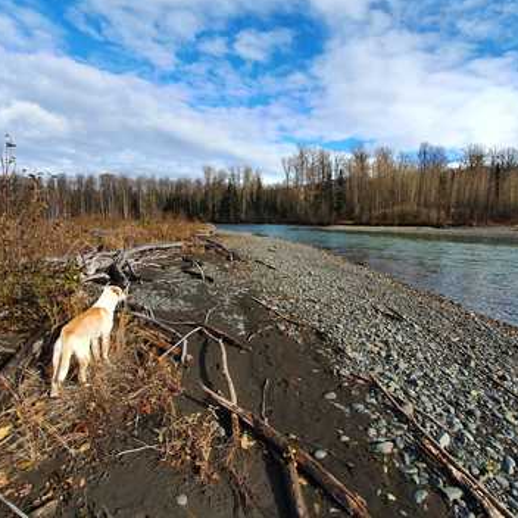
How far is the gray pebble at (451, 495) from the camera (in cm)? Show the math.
Edge pixels: (442, 492), (462, 492)
Physical size ≈ 18.0 cm
Size in pixels = 462 - 442 = 20 px
Focal length ≈ 350 px
Distance from the camera = focal length × physical size / size in pixels = 350 × 18.0 / 20 = 315.0 cm
